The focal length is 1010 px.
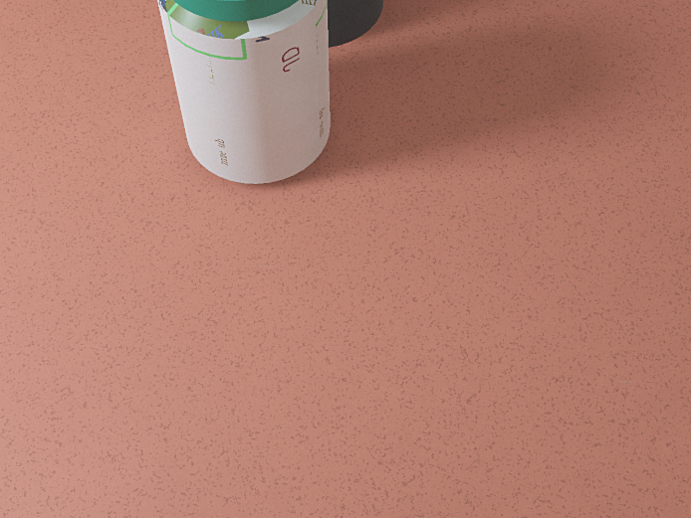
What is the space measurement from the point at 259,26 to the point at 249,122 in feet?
0.185

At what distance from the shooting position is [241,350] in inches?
17.89

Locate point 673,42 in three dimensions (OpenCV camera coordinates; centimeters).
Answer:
(18.0, -11.9, 55.5)

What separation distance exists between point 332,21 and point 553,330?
0.204 meters

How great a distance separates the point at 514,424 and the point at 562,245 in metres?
0.097

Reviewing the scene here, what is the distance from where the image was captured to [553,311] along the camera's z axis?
46.5 cm

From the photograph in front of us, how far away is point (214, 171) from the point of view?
49.8cm

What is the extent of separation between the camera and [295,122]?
18.45 inches

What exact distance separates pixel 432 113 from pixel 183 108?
132 mm

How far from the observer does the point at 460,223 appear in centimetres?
49.1

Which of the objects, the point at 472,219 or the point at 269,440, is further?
the point at 472,219

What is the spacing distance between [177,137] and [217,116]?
68mm

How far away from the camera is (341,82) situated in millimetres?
540

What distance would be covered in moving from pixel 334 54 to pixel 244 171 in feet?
0.337

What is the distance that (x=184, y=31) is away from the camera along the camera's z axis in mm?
419

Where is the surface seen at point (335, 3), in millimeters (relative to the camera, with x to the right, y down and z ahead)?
(-5, -134, 528)

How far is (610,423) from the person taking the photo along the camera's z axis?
435mm

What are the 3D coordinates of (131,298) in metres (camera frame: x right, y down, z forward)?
(-0.099, 0.019, 0.469)

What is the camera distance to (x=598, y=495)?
0.418 meters
